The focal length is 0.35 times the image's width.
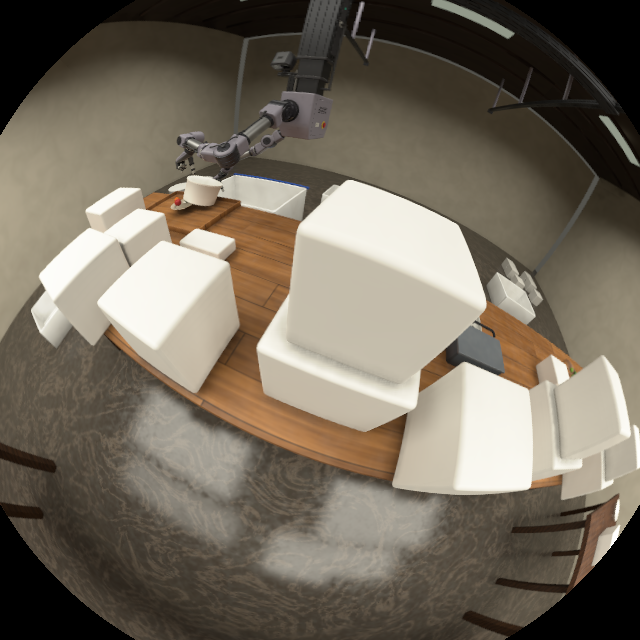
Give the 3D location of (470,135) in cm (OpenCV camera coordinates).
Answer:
(315.5, -386.8, 273.3)

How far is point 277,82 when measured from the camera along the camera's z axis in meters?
2.98

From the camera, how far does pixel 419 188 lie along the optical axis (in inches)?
164.02

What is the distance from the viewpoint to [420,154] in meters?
3.56

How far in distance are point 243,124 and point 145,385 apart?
6308 mm

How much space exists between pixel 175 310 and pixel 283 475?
1.18 metres

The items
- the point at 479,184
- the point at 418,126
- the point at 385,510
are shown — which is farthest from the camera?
the point at 479,184

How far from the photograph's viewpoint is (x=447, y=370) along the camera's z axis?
70.7 centimetres

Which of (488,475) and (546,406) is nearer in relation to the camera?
(488,475)

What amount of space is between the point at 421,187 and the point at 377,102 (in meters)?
2.22

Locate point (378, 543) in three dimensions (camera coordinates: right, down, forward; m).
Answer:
(0.366, 1.400, 0.853)

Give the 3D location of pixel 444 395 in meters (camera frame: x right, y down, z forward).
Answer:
(0.287, 0.174, 0.438)

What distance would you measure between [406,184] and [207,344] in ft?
17.73

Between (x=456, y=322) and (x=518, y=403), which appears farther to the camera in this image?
(x=518, y=403)

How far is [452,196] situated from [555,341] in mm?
3844

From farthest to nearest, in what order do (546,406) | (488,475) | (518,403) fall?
(546,406)
(518,403)
(488,475)

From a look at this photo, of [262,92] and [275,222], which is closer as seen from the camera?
[275,222]

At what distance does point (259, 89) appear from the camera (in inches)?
124.48

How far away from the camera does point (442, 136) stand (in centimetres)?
304.2

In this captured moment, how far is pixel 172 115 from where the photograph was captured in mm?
2222

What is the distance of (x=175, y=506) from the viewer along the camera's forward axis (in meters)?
0.79

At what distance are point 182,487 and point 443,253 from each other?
1.60 meters

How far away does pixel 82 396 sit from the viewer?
3.130ft
